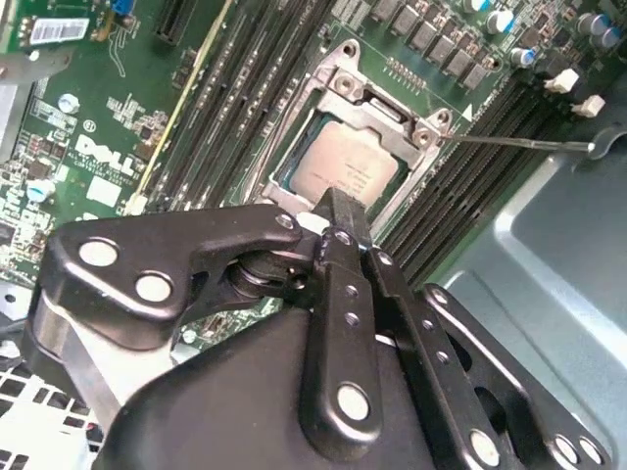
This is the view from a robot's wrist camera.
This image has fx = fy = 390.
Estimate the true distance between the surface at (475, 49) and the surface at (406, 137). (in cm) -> 4.9
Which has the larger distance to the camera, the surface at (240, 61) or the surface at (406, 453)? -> surface at (240, 61)
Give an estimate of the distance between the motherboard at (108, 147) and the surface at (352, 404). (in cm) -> 17.2
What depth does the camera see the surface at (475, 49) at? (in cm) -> 17.6
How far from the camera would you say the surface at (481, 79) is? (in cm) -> 17.8
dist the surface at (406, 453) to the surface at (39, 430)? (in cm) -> 24.4
